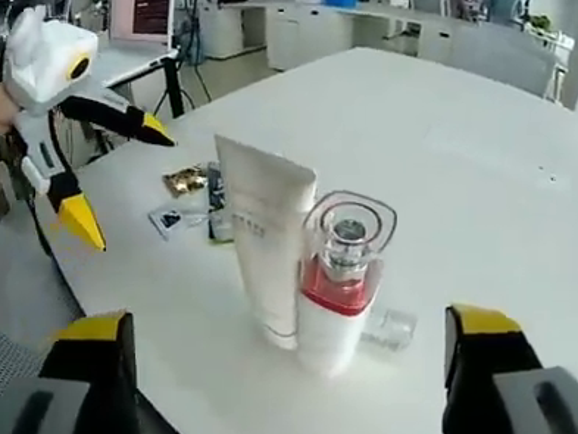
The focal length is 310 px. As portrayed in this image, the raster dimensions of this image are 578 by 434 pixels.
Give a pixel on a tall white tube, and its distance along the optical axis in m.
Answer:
(263, 237), 0.165 m

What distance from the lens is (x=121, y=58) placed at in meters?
0.533

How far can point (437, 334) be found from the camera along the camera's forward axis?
251 millimetres

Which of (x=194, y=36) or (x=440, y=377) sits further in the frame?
(x=194, y=36)

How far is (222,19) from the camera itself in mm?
2884

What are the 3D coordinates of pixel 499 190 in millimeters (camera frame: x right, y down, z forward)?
(321, -30, 394)

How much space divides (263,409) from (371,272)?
152mm

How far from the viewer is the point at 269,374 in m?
0.237

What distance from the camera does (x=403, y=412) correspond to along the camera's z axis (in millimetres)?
203

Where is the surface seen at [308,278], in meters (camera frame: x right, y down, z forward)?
(0.010, 0.032, 0.156)

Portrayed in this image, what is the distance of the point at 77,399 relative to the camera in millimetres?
56

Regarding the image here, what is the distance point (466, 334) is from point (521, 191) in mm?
438

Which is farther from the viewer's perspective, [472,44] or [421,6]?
[421,6]

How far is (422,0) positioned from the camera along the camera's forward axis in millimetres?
2489

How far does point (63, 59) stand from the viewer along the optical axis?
0.164 meters

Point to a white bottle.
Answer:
[336,290]

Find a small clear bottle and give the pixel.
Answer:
(390, 330)

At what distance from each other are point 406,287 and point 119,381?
0.915 feet

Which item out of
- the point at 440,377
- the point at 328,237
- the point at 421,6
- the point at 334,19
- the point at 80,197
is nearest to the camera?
the point at 328,237

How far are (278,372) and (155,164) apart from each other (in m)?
0.379
